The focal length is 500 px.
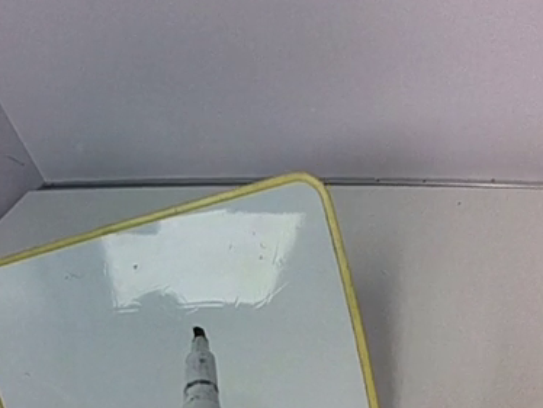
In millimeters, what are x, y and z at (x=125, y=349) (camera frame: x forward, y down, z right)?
(325, 100, -100)

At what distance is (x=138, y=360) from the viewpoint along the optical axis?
12.79 inches

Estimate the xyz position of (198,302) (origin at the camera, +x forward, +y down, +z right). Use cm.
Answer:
(32.0, 6.4, -4.7)

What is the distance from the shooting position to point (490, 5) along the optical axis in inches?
18.40

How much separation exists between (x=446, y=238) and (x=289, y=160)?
0.888ft

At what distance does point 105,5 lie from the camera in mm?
650

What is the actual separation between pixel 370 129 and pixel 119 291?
1.335ft

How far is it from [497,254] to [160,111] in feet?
1.70

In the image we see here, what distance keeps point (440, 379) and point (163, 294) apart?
23.7 centimetres

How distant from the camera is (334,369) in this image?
312 millimetres

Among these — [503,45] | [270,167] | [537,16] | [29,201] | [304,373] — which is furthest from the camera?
[29,201]

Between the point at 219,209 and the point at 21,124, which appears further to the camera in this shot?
the point at 21,124

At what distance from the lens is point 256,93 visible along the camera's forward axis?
0.66m

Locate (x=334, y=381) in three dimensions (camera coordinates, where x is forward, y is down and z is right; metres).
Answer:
(0.313, 0.115, 0.043)

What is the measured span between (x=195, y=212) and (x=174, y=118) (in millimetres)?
454

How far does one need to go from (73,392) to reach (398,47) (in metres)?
0.48

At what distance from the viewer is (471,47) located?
506 millimetres

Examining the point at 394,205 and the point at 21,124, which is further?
the point at 21,124

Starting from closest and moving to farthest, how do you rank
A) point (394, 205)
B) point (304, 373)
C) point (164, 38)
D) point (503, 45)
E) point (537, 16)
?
point (304, 373) < point (537, 16) < point (503, 45) < point (394, 205) < point (164, 38)

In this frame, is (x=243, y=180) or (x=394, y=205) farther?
(x=243, y=180)

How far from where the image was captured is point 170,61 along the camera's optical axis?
676mm

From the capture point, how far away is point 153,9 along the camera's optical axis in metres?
0.63

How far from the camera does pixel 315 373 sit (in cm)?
31.4
